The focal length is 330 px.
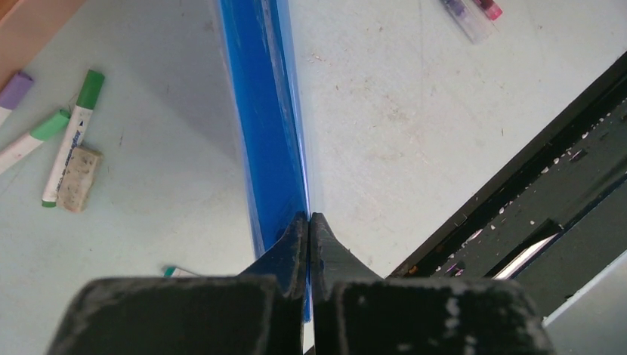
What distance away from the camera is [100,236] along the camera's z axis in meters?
0.290

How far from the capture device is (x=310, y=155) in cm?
28.8

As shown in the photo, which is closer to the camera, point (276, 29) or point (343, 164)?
point (276, 29)

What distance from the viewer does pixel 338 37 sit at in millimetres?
272

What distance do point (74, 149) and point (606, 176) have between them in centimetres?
47.4

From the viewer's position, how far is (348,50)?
10.81 inches

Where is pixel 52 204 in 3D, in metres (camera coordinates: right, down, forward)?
(-0.223, 0.023, 0.276)

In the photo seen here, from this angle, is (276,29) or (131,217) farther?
(131,217)

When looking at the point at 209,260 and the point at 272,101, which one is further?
the point at 209,260

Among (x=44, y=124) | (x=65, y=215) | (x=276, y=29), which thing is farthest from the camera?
(x=65, y=215)

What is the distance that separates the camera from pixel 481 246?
30.7 centimetres

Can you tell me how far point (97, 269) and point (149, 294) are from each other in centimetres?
32.7

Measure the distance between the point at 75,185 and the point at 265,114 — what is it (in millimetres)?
224

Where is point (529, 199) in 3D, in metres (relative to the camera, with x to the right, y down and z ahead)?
(0.203, 0.020, 0.301)

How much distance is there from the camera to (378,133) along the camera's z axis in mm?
287

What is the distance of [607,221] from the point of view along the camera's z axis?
30.5cm

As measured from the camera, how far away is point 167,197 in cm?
28.8

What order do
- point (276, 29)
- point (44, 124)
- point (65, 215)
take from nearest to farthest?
point (276, 29) → point (44, 124) → point (65, 215)

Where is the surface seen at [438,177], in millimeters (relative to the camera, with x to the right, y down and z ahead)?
(115, 0, 296)

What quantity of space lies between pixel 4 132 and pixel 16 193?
0.173ft

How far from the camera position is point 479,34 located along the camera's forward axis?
0.906 feet

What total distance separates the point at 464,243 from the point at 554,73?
0.564 feet

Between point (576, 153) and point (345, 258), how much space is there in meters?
0.315
